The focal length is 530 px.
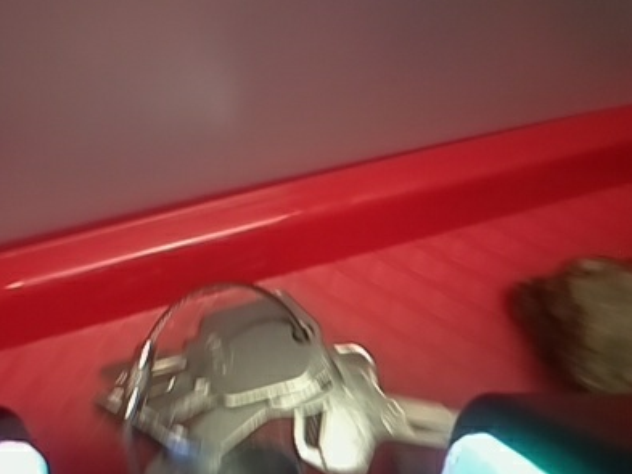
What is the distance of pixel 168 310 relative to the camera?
0.129 m

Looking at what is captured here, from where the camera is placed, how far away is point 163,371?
0.403 feet

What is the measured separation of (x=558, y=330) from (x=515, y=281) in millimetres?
20

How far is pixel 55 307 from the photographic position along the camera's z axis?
0.119 m

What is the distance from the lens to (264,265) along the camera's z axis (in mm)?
137

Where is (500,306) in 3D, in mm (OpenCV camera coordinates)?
(50, 19, 149)

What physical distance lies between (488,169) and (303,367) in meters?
0.073

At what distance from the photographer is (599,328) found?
12.5 cm

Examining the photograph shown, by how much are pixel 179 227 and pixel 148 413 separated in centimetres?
4.6

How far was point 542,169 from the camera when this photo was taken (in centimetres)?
15.7

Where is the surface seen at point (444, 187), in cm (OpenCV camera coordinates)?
(3.4, -1.3, 14.7)

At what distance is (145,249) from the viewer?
12.5 centimetres

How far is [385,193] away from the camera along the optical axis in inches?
5.60

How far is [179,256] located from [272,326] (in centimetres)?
2.9

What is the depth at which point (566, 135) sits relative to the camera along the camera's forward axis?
161mm

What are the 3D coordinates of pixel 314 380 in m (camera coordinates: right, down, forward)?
(0.000, 0.034, 0.128)

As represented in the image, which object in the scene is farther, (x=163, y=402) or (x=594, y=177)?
(x=594, y=177)

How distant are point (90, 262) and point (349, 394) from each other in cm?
7.0

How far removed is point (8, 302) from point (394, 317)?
96 mm

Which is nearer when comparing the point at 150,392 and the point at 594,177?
the point at 150,392
